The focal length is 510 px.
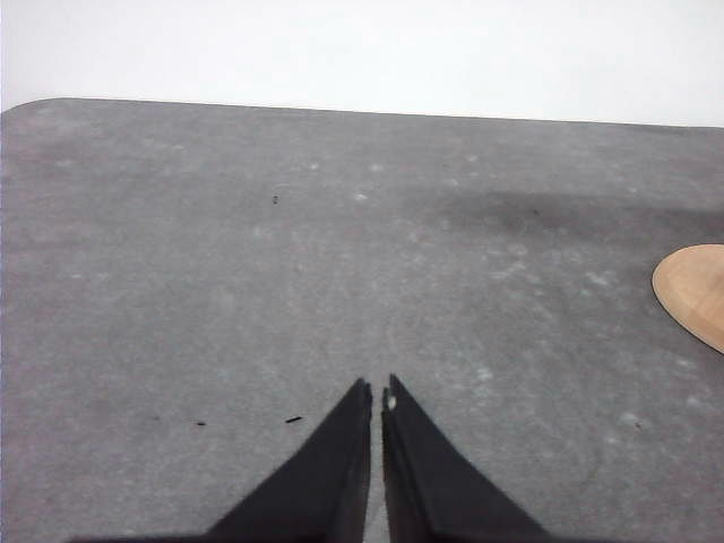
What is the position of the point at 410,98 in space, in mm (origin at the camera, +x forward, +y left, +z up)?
(688, -45, 230)

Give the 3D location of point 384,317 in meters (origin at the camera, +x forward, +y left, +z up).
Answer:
(0.329, -0.005, -0.030)

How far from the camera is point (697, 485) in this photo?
237 millimetres

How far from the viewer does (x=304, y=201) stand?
18.13 inches

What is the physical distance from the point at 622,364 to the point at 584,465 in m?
0.085

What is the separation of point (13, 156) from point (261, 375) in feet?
1.338

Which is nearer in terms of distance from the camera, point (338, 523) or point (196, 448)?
point (338, 523)

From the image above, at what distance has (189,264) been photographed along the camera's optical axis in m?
0.365

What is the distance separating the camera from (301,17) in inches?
24.73

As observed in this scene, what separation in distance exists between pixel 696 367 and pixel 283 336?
0.806ft

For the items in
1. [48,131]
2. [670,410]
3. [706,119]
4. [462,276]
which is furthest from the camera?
[706,119]

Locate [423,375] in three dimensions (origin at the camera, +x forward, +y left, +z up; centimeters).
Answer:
(28.7, -2.6, -5.8)

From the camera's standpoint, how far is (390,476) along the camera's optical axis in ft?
0.340

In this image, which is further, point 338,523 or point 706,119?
point 706,119

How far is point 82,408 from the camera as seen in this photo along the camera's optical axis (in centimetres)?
25.3

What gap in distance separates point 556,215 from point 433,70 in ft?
0.996

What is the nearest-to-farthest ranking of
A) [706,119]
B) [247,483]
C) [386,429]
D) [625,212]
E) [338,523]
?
1. [338,523]
2. [386,429]
3. [247,483]
4. [625,212]
5. [706,119]

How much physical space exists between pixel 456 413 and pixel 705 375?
155mm

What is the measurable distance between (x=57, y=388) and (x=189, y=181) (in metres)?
0.260

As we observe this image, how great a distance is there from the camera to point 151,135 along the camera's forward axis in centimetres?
57.4

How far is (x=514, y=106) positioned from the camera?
2.296 feet

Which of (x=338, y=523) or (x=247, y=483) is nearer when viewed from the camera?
(x=338, y=523)

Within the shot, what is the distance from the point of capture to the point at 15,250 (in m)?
0.367
